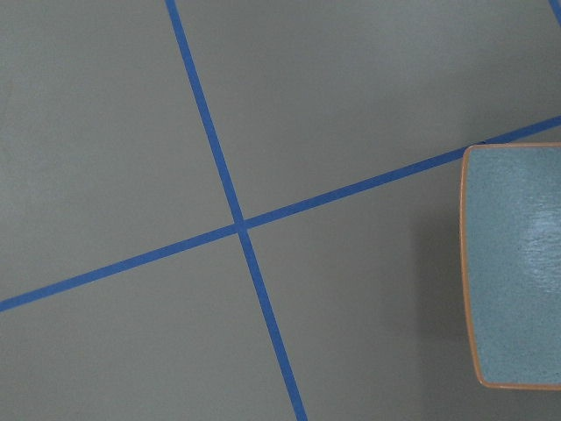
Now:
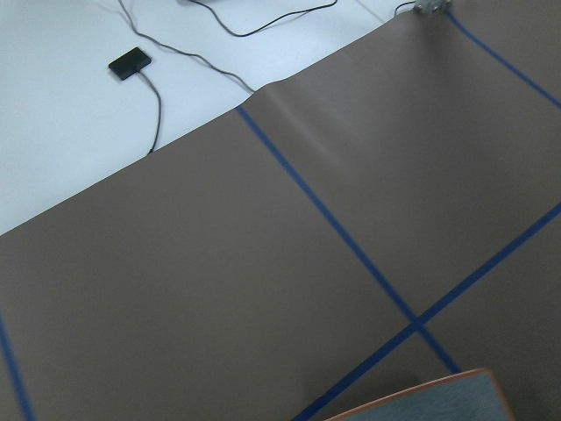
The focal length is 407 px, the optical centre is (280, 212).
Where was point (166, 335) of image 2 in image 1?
[319, 48]
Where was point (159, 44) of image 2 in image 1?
out of view
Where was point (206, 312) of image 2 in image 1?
[365, 37]
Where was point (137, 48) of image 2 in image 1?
out of view
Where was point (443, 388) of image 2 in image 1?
out of view
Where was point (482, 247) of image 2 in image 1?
out of view
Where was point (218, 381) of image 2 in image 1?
[365, 105]
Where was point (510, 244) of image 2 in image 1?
out of view
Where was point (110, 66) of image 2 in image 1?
out of view
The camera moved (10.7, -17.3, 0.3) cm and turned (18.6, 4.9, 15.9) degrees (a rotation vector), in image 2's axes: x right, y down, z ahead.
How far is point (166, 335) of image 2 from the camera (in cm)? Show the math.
Same point in image 1: (319, 48)
Lens distortion: small
Without the rotation = (319, 48) rotated by (-18.6, -4.9, -15.9) degrees = (257, 187)
Disparity in y = 187 - 335 = -148 px
Pixels from centre = 187 - 212 = -25 px
Depth = (focal length * move down - pixels from centre * move ahead) / disparity = (407 * (-17.3) - (-25) * 0.3) / (-148) = (-7041.1 - (-7.5)) / (-148) = -7033.6 / (-148) = 47.5 cm
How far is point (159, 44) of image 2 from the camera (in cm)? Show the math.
Same point in image 1: out of view, so can't triangulate
Depth by eye ≈ 83.5 cm
